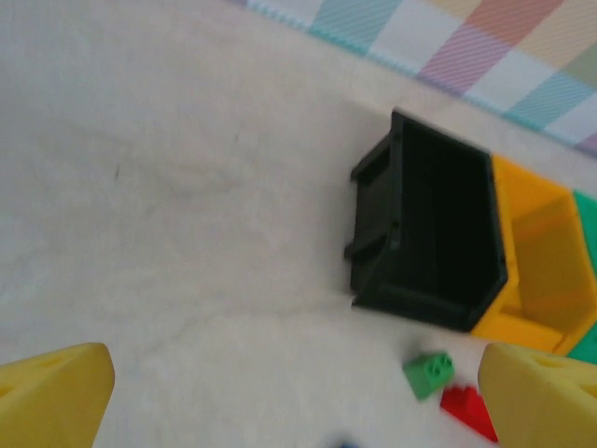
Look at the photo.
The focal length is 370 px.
<question>To line the hand up with the green lego seen at column 430, row 371, how far left or right, and how far up or down?</question>
<answer>right 11.3 cm, then down 16.8 cm</answer>
<question>To center the gripper on the black bin seen at column 425, row 256, go left or right?</question>
<answer>right</answer>
<question>gripper pushed 30 cm where it points... still short of the green lego seen at column 430, row 371?</question>
<answer>no</answer>
<question>How much more must the gripper move forward for its fingers to be level with the black bin seen at column 425, row 256?</question>
<answer>26.7 cm</answer>
